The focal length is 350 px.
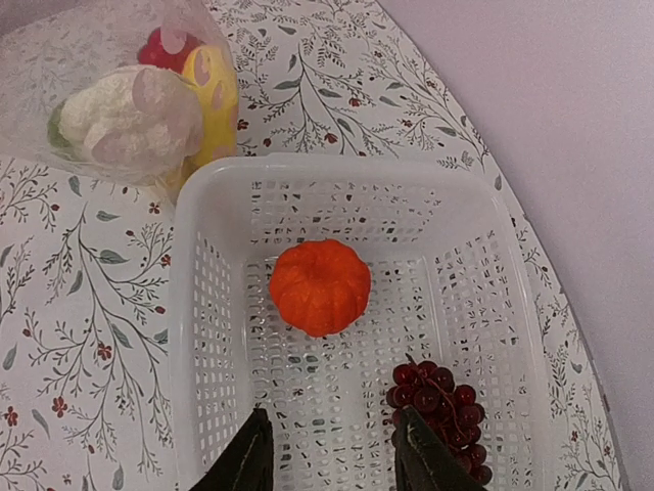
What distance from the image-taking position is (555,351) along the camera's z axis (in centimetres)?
35.7

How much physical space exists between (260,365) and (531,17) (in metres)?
0.496

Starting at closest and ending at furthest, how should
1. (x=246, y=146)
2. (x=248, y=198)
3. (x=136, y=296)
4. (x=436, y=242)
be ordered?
(x=248, y=198) < (x=136, y=296) < (x=436, y=242) < (x=246, y=146)

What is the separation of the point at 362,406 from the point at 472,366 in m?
0.107

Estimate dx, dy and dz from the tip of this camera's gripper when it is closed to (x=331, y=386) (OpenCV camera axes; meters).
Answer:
(0.001, 0.074, 0.198)

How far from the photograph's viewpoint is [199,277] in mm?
218

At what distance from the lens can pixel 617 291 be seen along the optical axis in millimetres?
332

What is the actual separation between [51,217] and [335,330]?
1.018ft

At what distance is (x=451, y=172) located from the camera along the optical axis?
0.276 metres

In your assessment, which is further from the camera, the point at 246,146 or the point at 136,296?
the point at 246,146

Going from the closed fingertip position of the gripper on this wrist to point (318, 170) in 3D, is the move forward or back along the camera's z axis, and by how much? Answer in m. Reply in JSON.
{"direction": "forward", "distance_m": 0.154}

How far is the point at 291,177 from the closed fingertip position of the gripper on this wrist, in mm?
183

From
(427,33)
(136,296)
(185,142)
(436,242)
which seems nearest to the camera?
(185,142)

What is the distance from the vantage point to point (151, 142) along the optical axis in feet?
0.682

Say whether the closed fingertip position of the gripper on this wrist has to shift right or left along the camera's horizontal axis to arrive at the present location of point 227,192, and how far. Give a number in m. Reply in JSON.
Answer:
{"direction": "left", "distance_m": 0.074}

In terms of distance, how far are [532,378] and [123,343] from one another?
34.6cm

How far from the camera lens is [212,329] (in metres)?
0.232

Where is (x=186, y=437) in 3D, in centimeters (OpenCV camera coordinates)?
(-8.0, 10.8, 16.3)

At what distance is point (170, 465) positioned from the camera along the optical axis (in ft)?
0.767

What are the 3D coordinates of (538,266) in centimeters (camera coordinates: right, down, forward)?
(27.2, 3.0, 39.7)

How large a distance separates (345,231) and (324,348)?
0.351 ft

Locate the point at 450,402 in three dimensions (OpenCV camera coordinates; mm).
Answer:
(95, 124, 242)

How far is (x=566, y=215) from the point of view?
1.251ft

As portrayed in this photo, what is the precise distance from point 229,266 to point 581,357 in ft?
1.481

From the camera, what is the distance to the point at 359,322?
0.320m

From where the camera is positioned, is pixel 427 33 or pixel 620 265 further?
pixel 427 33
